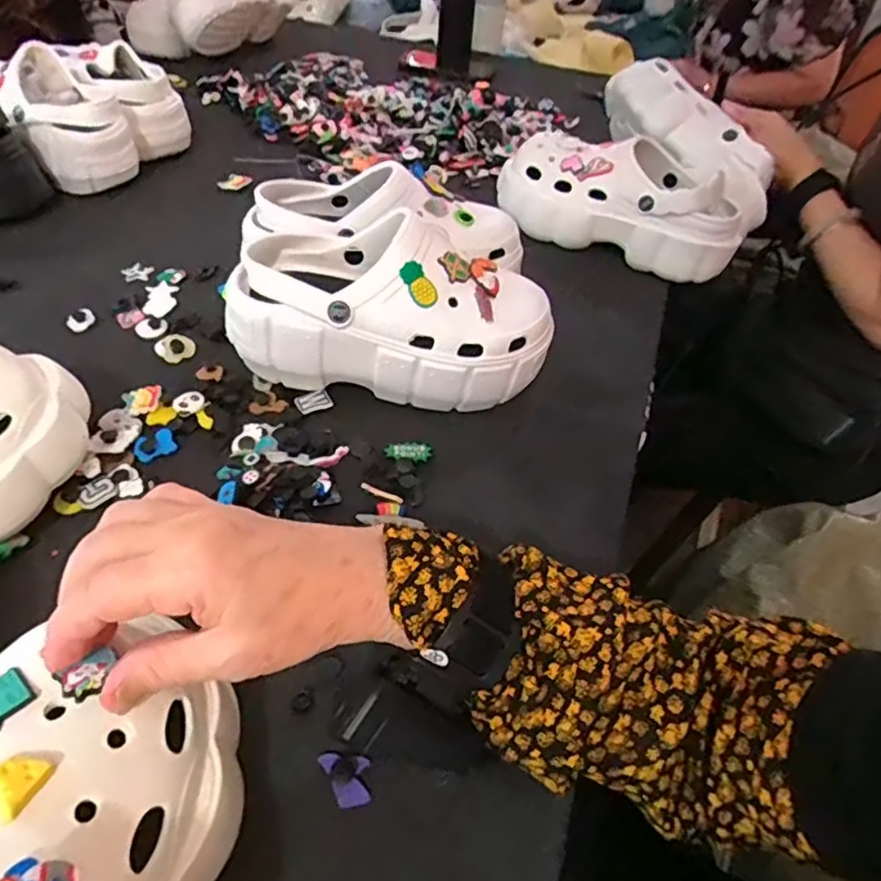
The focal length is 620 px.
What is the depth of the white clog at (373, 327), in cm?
48.9
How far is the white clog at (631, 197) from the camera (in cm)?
68.2
